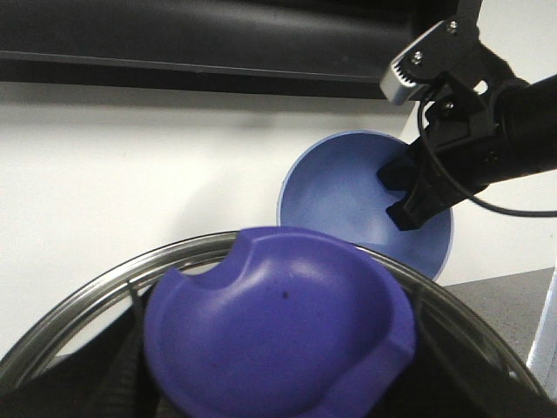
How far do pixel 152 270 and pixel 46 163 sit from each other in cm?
31.7

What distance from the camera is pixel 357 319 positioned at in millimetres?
99

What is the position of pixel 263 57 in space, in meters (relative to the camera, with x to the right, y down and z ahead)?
(-0.015, -0.130, 0.415)

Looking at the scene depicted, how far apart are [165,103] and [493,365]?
42.6 centimetres

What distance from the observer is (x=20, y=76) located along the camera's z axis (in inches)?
13.28

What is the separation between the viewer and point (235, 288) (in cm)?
10.1

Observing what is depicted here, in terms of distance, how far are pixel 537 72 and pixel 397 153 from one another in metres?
0.416

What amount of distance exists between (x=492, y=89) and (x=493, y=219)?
475mm

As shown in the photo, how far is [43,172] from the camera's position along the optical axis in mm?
426

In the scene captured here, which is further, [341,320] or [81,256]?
[81,256]

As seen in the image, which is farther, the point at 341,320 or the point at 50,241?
the point at 50,241

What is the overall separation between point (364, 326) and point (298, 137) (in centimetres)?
43.7

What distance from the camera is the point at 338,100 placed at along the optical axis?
53.1 centimetres

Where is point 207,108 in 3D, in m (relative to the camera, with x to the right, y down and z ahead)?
(-0.078, -0.091, 0.471)

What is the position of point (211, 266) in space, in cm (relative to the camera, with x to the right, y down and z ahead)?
(-2.7, 3.0, 17.5)

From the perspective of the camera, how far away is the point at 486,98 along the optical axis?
0.288 meters

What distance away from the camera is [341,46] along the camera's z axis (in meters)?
0.457

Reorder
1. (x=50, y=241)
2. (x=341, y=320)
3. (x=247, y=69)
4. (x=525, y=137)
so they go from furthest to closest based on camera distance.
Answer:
(x=50, y=241) → (x=247, y=69) → (x=525, y=137) → (x=341, y=320)

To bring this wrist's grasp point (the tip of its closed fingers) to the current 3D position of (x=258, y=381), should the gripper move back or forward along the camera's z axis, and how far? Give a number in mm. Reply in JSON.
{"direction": "back", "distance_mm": 25}

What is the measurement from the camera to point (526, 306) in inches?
25.94

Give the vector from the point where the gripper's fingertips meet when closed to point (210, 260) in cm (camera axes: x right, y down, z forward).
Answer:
(-2.8, -0.5, 5.8)

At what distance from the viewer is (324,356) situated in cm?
9.6

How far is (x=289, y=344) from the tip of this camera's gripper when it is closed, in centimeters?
1.9

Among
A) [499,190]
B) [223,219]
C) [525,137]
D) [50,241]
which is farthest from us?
[499,190]

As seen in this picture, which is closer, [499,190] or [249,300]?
[249,300]

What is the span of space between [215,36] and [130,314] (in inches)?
13.81

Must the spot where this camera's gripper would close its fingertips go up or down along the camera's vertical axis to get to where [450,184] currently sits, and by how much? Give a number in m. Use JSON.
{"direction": "up", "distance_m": 0.038}
